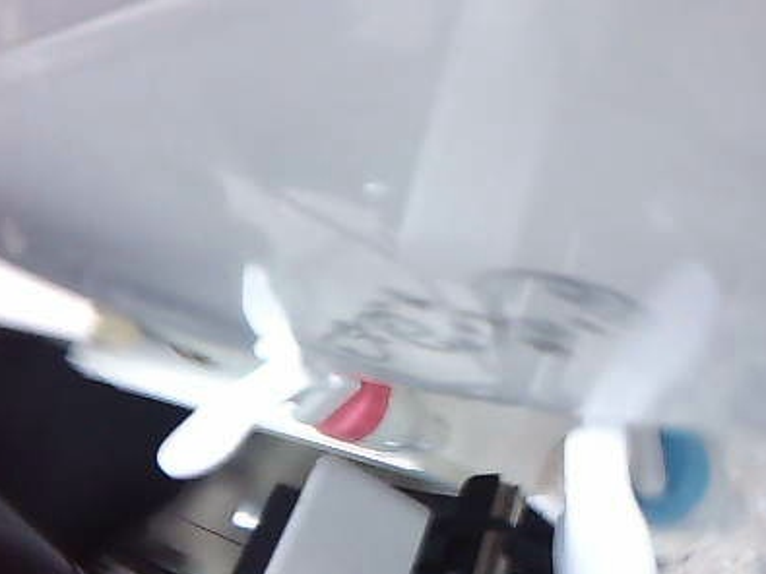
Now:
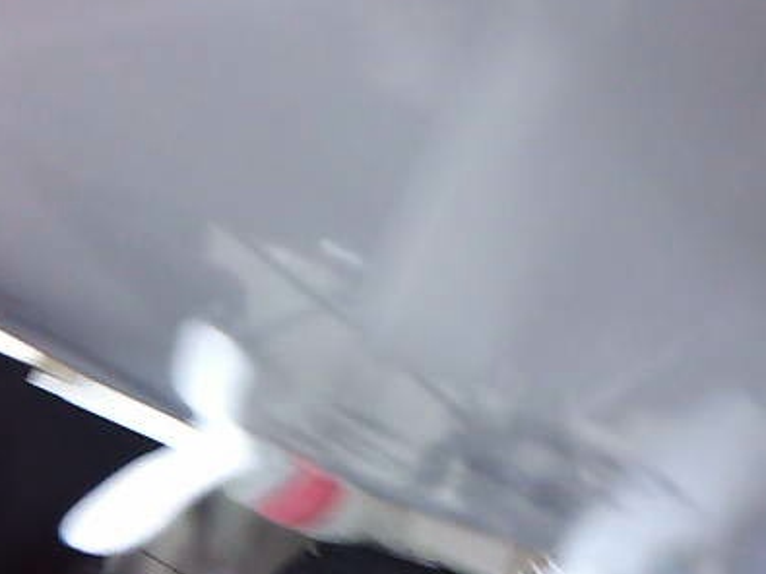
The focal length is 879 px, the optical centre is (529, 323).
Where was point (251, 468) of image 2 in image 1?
[306, 385]
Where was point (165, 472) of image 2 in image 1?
[235, 398]
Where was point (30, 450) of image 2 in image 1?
[82, 433]
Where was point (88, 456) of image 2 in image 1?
[136, 433]
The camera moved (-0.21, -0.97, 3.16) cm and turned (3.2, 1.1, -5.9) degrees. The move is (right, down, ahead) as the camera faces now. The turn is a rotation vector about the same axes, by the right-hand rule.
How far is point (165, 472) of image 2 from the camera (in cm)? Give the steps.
In image 1: (235, 398)
Lens distortion: small
Corrected for the turn = (235, 398) rotated by (-3.2, -1.1, 5.9) degrees = (206, 416)
Disparity in y = 416 - 472 = -56 px
Pixels from centre = 416 - 323 = 93 px
Depth = (focal length × move down - pixels from centre × move ahead) / disparity = (879 × (-0.97) - 93 × 3.16) / (-56) = (-852.63 - 293.88) / (-56) = -1146.51 / (-56) = 20.5 cm
